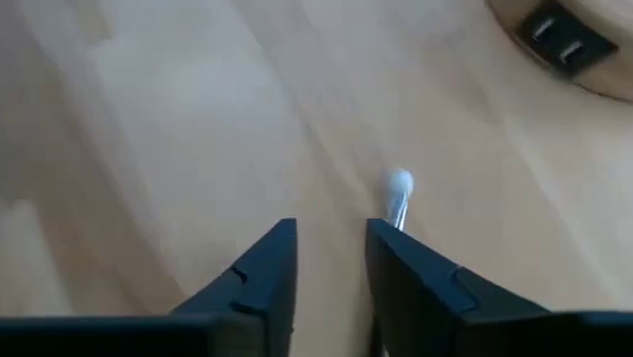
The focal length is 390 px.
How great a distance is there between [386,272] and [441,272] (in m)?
0.016

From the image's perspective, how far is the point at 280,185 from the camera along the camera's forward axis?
14.8cm

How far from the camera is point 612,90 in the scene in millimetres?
145

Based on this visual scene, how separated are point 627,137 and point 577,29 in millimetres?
50

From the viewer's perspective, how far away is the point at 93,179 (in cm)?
14.8

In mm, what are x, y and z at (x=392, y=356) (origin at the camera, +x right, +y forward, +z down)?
(17, 86, 39)

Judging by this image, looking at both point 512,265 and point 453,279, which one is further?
point 512,265

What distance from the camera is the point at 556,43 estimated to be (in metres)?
0.139

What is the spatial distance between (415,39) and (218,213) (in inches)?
4.09

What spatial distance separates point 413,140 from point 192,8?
106mm

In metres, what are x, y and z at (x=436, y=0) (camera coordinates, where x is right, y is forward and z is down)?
(0.049, 0.157, -0.073)

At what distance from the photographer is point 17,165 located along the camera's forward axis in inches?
5.84

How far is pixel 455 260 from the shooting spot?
0.472 ft

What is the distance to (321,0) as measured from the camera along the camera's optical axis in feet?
0.516

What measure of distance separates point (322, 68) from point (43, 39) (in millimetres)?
119

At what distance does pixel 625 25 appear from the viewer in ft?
0.397

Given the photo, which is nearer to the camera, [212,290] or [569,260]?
[212,290]

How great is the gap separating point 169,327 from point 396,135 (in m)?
0.128

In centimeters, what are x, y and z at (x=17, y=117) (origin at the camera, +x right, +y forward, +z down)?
(-12.3, 15.1, -2.5)

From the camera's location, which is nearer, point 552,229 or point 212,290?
point 212,290

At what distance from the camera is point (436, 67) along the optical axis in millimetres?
153
